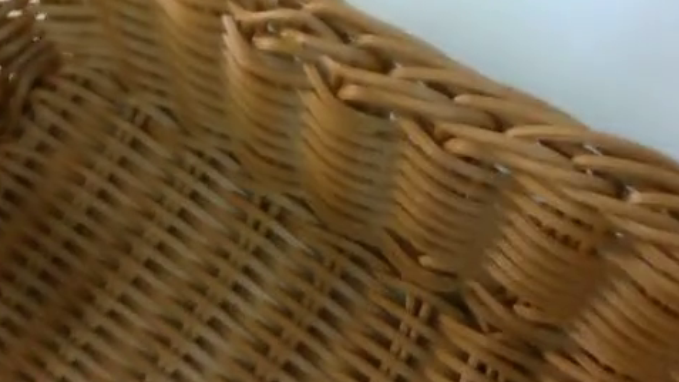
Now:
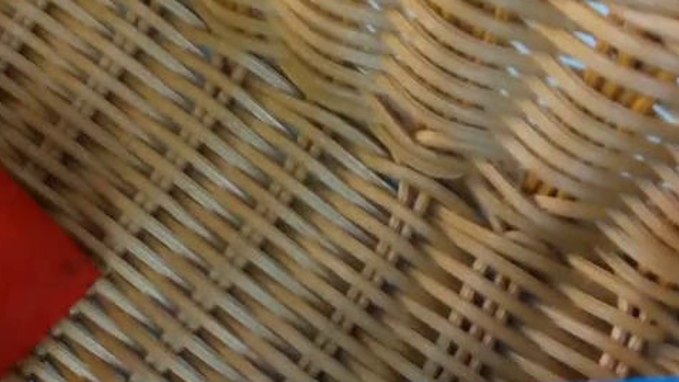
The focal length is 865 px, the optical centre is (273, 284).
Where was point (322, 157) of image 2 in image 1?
[343, 276]
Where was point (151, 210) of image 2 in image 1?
[207, 320]
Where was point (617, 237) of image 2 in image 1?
[578, 338]
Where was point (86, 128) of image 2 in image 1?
[153, 256]
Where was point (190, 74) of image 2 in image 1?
[235, 211]
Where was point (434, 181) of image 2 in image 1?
[434, 294]
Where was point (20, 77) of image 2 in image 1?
[99, 216]
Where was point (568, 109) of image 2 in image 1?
[532, 248]
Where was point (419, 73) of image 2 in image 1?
[419, 217]
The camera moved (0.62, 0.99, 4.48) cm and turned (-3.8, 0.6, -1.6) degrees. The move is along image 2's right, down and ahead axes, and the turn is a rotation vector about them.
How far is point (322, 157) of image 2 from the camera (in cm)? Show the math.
Same point in image 1: (343, 276)
Lens distortion: small
Without the rotation = (343, 276) rotated by (3.8, -0.6, 1.6) degrees = (335, 220)
Disparity in y = 220 − 157 = 63 px
Pixels from centre = 220 − 284 = -64 px
Depth = (focal length × move down − pixels from centre × move ahead) ÷ disparity = (865 × 0.99 − (-64) × 4.48) ÷ 63 = (856.35 − (-286.72)) ÷ 63 = 1143.07 ÷ 63 = 18.1 cm
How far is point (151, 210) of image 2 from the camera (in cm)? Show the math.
Same point in image 1: (207, 320)
Lens distortion: small
Without the rotation = (207, 320) rotated by (3.8, -0.6, 1.6) degrees = (198, 261)
Disparity in y = 261 − 210 = 51 px
Pixels from centre = 261 − 284 = -23 px
Depth = (focal length × move down − pixels from centre × move ahead) ÷ disparity = (865 × 0.99 − (-23) × 4.48) ÷ 51 = (856.35 − (-103.04)) ÷ 51 = 959.39 ÷ 51 = 18.8 cm
